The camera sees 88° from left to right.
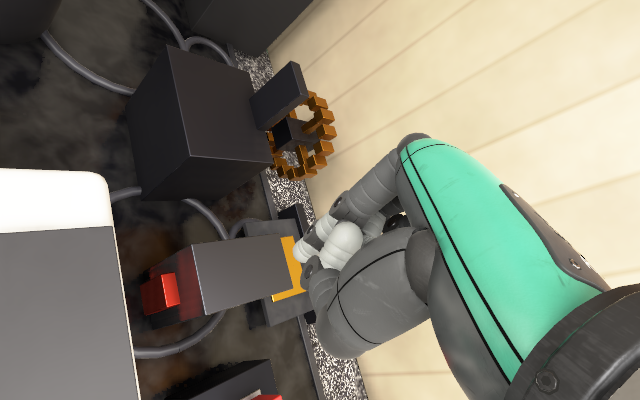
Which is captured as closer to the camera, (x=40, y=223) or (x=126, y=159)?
(x=40, y=223)

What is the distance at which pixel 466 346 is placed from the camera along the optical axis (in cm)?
7.4

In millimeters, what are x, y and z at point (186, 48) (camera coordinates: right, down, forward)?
(-293, -333, 732)

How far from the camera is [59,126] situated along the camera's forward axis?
19.83 inches

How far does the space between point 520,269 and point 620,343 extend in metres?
0.023

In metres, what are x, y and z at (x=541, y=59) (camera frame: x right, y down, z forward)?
(0.367, -0.233, 0.552)

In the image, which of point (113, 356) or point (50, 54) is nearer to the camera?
point (113, 356)

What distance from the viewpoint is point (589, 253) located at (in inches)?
20.33

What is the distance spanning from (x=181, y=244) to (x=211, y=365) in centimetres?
20.5

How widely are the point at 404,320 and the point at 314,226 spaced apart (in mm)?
87

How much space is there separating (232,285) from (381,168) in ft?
1.146

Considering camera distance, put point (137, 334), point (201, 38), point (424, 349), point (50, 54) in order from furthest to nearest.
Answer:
point (201, 38), point (424, 349), point (50, 54), point (137, 334)

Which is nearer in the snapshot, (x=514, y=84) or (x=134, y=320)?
(x=134, y=320)

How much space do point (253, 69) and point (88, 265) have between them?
735 mm

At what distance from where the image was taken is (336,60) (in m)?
0.827

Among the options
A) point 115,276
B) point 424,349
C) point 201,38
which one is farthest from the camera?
point 201,38

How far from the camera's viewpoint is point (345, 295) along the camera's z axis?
10.8 centimetres

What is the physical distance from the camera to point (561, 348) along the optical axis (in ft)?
0.188

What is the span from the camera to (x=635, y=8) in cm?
47.8

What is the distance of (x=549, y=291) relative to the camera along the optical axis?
2.78 inches

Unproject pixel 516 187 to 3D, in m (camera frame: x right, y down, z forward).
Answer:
(0.342, -0.022, 0.579)

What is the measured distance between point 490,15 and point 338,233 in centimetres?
64.2

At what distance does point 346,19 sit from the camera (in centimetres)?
80.6
